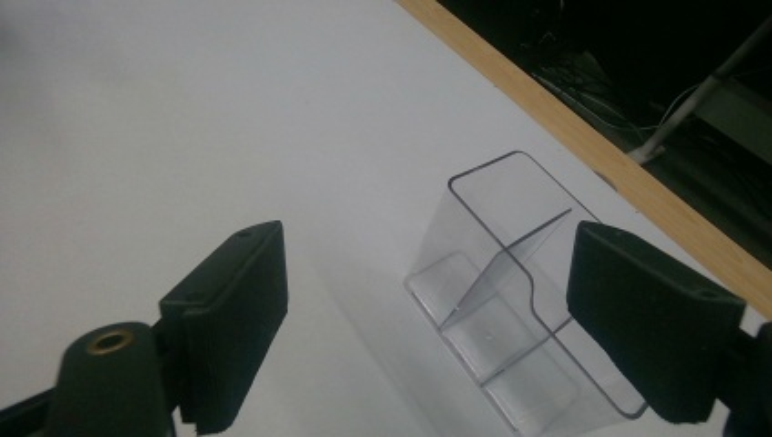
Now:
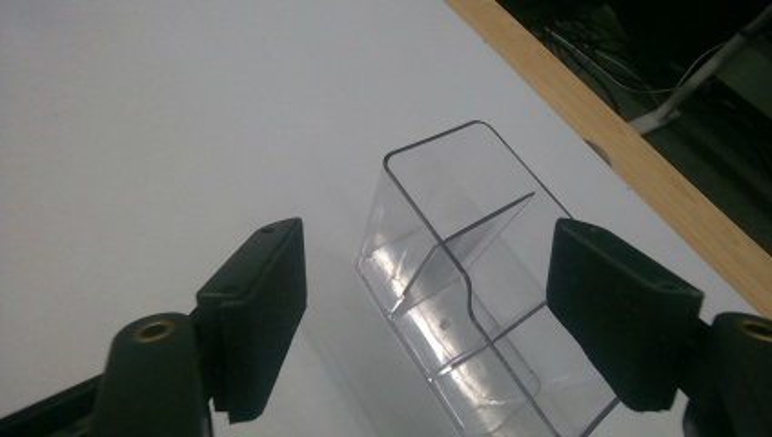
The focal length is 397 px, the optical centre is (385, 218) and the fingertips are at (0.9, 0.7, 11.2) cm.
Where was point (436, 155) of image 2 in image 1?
[488, 179]
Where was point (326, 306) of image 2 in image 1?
[381, 321]
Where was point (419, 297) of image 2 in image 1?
[468, 310]
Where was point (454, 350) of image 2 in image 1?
[504, 355]
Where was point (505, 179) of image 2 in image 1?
[545, 199]
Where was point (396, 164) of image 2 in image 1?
[459, 186]
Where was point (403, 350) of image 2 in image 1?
[454, 359]
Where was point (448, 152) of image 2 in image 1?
[497, 176]
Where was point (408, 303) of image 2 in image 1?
[459, 315]
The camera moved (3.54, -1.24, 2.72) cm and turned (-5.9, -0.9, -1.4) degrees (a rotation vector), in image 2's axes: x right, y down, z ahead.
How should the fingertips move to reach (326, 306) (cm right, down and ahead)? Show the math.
In image 1: (381, 321)
Lens distortion: small
Corrected for the turn = (381, 321) rotated by (5.9, 0.9, 1.4) degrees = (385, 278)
Parallax in x = 385 - 326 = 59 px
Pixels from centre = 385 - 385 = 0 px
Depth = (focal length × move right - pixels from centre × move ahead) / parallax = (397 × 3.54 - 0 × 2.72) / 59 = (1405.38 - 0) / 59 = 1405.38 / 59 = 23.8 cm
Right of the camera = (x - centre x) × depth / focal length = (326 - 385) × 23.8 / 397 = -3.5 cm
Down from the camera = (y - centre y) × depth / focal length = (306 - 218) × 23.8 / 397 = 5.3 cm
Offset = (right, down, depth) - fingertips = (-3.5, 5.3, 23.8) - (0.9, 0.7, 11.2) = (-4.4, 4.6, 12.6) cm
Between the fingers? no
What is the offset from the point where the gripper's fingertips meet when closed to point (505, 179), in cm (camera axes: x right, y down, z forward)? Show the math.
In image 1: (545, 199)
Lens distortion: small
Corrected for the turn = (545, 199) rotated by (5.9, 0.9, 1.4) degrees = (555, 161)
Parallax in x = 555 - 505 = 50 px
Pixels from centre = 555 - 385 = 170 px
Depth = (focal length × move right - pixels from centre × move ahead) / parallax = (397 × 3.54 - 170 × 2.72) / 50 = (1405.38 - 462.4) / 50 = 942.98 / 50 = 18.9 cm
Right of the camera = (x - centre x) × depth / focal length = (505 - 385) × 18.9 / 397 = 5.7 cm
Down from the camera = (y - centre y) × depth / focal length = (179 - 218) × 18.9 / 397 = -1.9 cm
Offset = (right, down, depth) - fingertips = (5.7, -1.9, 18.9) - (0.9, 0.7, 11.2) = (4.8, -2.6, 7.7) cm
Between the fingers? no
